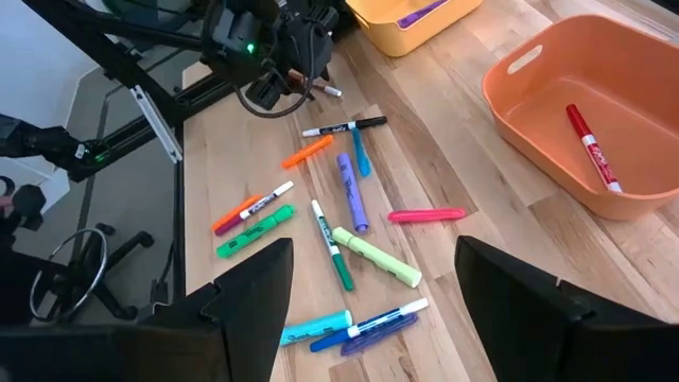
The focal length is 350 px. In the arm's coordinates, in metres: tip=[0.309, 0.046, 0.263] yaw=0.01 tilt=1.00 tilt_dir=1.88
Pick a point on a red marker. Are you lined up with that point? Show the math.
Red marker: at (588, 143)
Spot straight below the gripper: (481, 357)
Gap right in the picture ≈ 0.150 m
Gap up in the picture ≈ 0.198 m
Picture right, in the arm's axes = (cos(yaw), sin(yaw)) = (cos(0.01), sin(0.01)) = (1.000, 0.010)
Picture up, in the arm's axes = (-sin(yaw), cos(yaw)) = (-0.010, 1.000)
Move = gap right · picture right + gap up · picture up = 0.150 · (1.000, 0.010) + 0.198 · (-0.010, 1.000) = (0.148, 0.200) m
Target = tip + move = (0.309, 0.046) + (0.148, 0.200) = (0.457, 0.246) m
Length of the move = √(0.148² + 0.200²) = 0.249 m
Lined up (within 0.02 m)? 0.249 ≥ 0.02, so no
